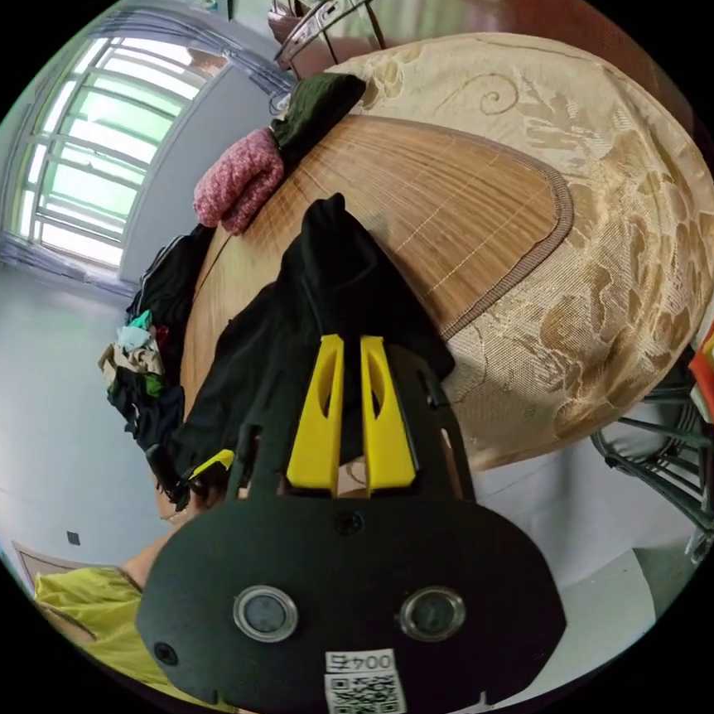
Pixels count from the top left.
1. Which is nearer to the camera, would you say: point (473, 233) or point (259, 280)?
point (473, 233)
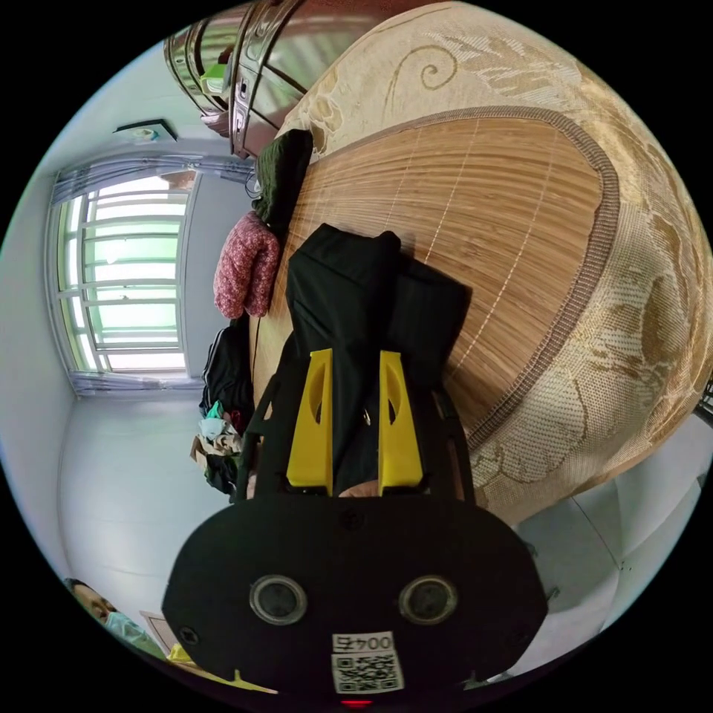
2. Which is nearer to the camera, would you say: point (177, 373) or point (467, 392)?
point (467, 392)
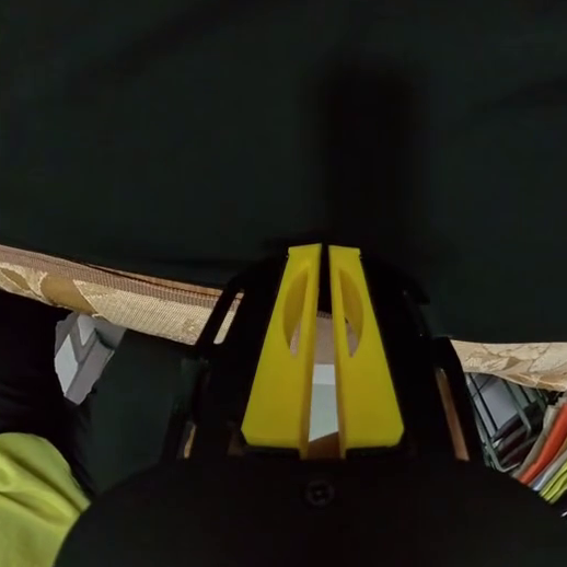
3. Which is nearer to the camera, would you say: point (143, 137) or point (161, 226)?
point (143, 137)
